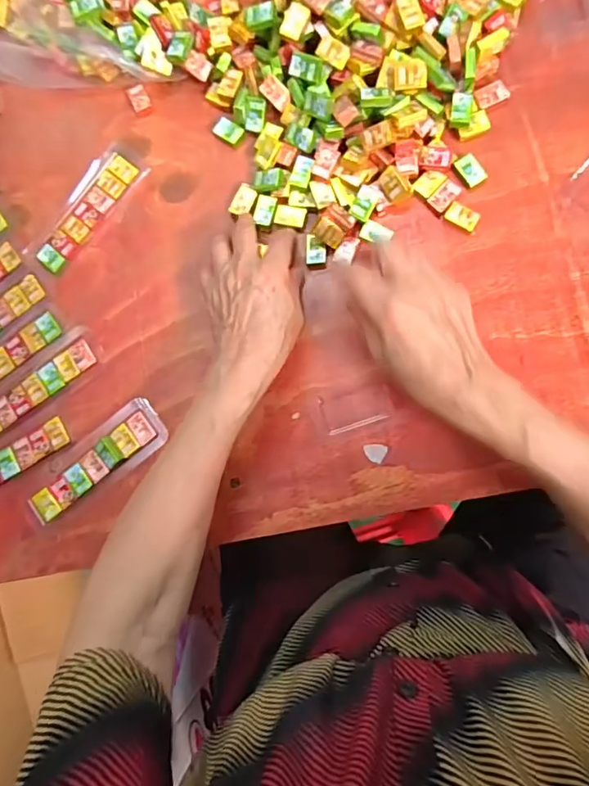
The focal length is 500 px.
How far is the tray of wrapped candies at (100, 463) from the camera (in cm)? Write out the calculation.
Endpoints: (33, 512), (158, 415)
Physical size ≈ 13.2 cm
Size in pixels = √((158 − 33)² + (512 − 415)²) = 158 px
Depth = focal length × physical size ÷ size in pixels = 500 × 13.2 ÷ 158 = 41.8 cm
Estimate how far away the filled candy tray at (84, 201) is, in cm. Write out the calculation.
Endpoints: (139, 148), (39, 262)
Physical size ≈ 13.6 cm
Size in pixels = √((139 − 39)² + (262 − 148)²) = 152 px
Depth = focal length × physical size ÷ size in pixels = 500 × 13.6 ÷ 152 = 44.7 cm
